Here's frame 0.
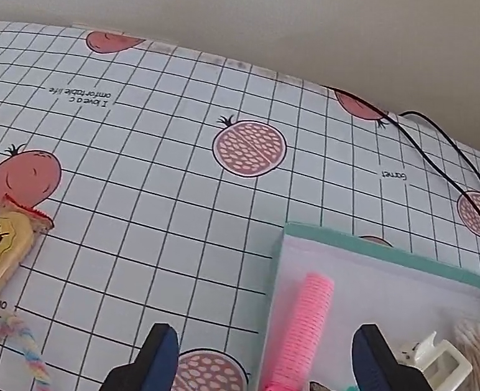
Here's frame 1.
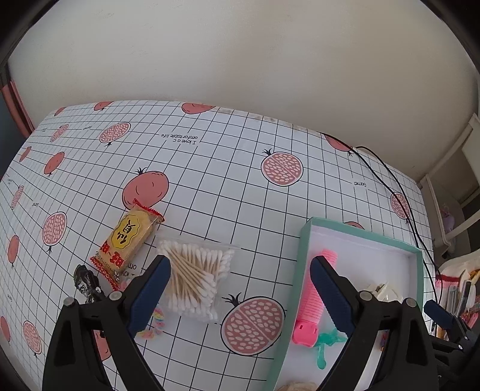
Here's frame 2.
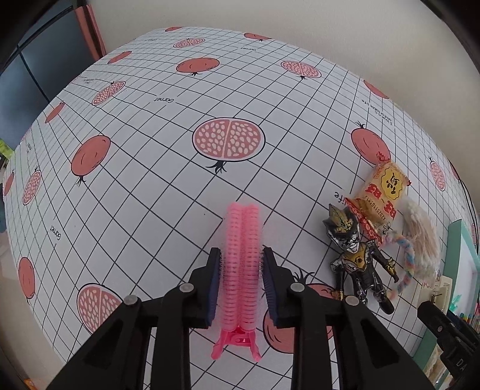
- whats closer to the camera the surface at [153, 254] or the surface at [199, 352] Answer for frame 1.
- The surface at [199, 352].
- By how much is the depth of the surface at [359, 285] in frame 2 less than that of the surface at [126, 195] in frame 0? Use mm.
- 175 millimetres.
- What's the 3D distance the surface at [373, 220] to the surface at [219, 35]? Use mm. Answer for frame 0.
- Approximately 274 millimetres.
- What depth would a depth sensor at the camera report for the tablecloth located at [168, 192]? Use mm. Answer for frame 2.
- Approximately 143 millimetres.
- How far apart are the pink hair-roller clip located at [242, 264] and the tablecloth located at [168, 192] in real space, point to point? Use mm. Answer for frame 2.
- Approximately 83 millimetres.
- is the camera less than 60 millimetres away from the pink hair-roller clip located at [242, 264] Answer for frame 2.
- Nope.
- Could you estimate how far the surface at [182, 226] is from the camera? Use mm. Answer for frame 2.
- Approximately 134 millimetres.
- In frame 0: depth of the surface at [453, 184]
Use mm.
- Approximately 323 millimetres.
